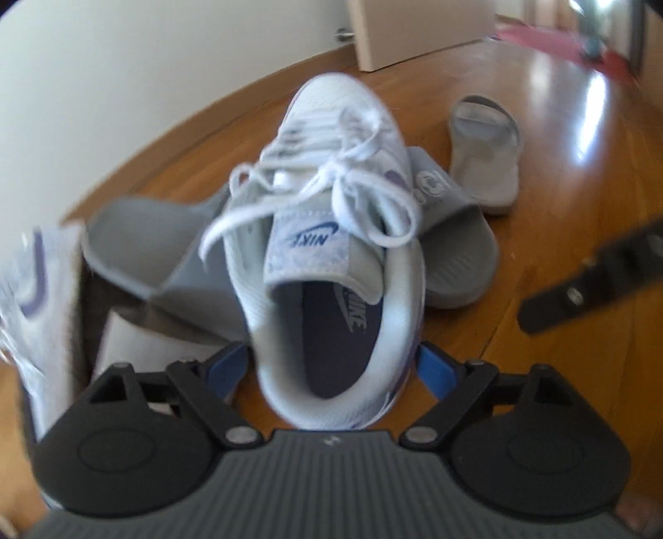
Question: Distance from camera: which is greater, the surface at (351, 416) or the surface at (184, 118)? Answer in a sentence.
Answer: That's the surface at (184, 118).

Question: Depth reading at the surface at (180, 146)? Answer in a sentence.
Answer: It's 47.8 cm away.

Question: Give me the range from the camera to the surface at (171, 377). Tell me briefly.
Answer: Depth: 8.2 cm.

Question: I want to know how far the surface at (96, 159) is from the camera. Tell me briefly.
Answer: About 37.2 cm.

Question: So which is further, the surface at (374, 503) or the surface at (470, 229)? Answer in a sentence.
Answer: It's the surface at (470, 229).

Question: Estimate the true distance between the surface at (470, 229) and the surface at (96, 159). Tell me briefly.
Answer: Around 54.9 cm, point to point.

